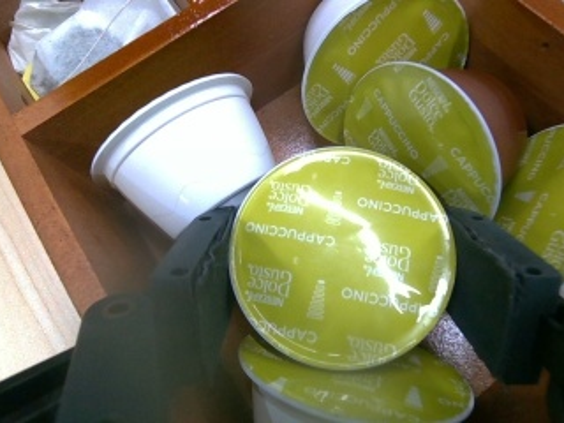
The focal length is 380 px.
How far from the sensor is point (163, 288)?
6.8 centimetres

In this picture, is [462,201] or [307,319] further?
[462,201]

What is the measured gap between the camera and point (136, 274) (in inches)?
4.28

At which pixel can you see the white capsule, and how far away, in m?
[180, 150], 0.097 m

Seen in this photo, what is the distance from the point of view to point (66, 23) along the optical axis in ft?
0.425

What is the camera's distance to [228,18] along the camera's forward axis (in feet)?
0.351

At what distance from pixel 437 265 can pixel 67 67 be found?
12.5cm

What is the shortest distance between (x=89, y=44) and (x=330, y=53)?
0.258ft

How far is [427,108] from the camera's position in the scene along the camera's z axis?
100 millimetres

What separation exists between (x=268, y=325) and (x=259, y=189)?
28 millimetres

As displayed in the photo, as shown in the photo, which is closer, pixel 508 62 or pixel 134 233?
pixel 508 62

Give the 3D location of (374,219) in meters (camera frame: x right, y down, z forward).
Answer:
(0.019, 0.002, 0.077)

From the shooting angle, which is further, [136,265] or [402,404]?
[136,265]

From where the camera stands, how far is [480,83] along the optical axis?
0.099 meters

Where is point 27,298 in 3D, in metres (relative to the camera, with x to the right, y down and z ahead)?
(-0.090, 0.031, 0.140)

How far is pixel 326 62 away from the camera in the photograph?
10.7 cm

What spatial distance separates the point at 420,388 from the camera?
7.7cm

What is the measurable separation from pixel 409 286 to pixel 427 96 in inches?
2.13
